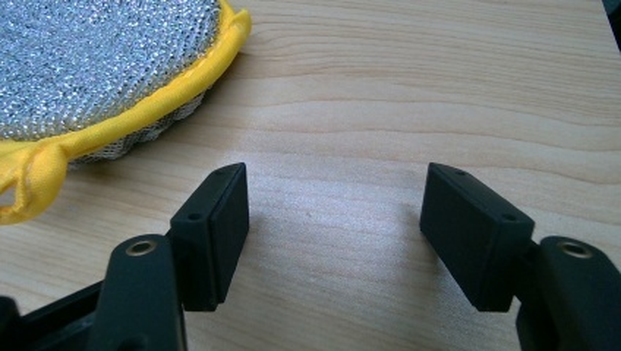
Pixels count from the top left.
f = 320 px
- If I'm looking through this camera, how far away is the spot at (30, 212)? Use centimetres. Roughly is fine.
= 9
- If I'm looking through this camera, how far away is the spot at (558, 56)? Use centimetres. Roughly is fine.
= 15
- If I'm looking through this camera, how far away is the spot at (563, 56)? Use centimetres. Roughly is fine.
= 15
- If I'm looking through this camera, how far away is the spot at (240, 208)? Use centimetres. Roughly is fine.
= 9
- If I'm looking through this camera, how far away is the spot at (68, 59)? Use centimetres. Roughly is fine.
= 11
- If I'm looking through this camera, how far away is the spot at (495, 304)? Use centimetres. Roughly is fine.
= 7
- How much distance separates the camera from the spot at (28, 287)? Use centimetres. Roughly is fine.
= 10
